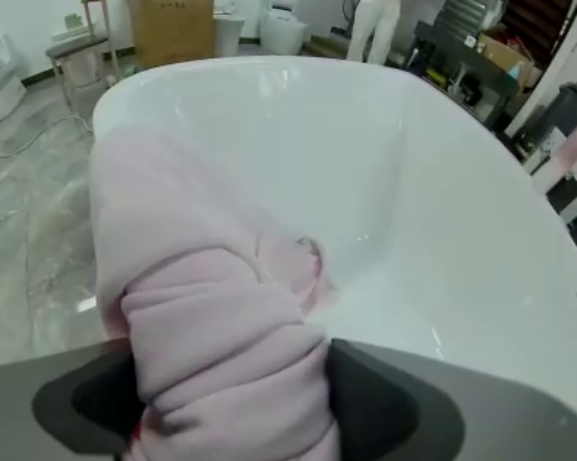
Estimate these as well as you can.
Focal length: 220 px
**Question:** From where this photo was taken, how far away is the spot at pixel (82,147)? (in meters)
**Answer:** About 0.801 m.

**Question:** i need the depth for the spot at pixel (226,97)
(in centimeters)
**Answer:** About 25.1 cm.

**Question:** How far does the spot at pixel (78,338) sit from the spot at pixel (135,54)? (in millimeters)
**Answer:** About 2500 mm.

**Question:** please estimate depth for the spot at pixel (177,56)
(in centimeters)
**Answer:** About 140.5 cm.

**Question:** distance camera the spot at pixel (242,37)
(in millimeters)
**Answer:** About 2272 mm.

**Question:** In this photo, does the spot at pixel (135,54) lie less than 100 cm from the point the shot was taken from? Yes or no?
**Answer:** No.

